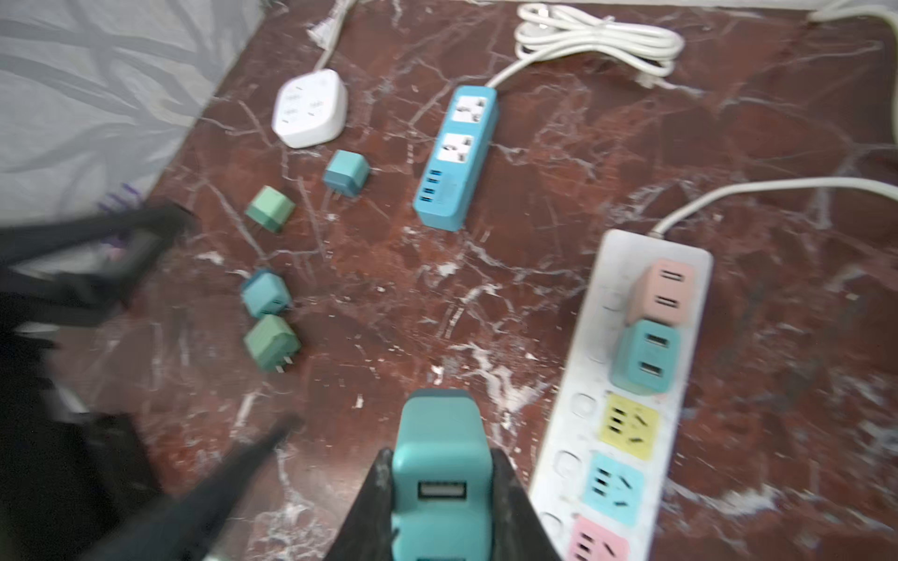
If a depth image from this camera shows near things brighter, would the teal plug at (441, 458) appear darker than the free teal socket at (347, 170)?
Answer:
no
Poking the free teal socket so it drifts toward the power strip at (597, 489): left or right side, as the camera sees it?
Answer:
left
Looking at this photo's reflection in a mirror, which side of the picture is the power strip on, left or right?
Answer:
left
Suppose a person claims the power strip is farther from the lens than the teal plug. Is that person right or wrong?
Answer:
right
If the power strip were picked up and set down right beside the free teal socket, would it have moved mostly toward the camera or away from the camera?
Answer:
away from the camera
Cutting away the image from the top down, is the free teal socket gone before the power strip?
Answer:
yes
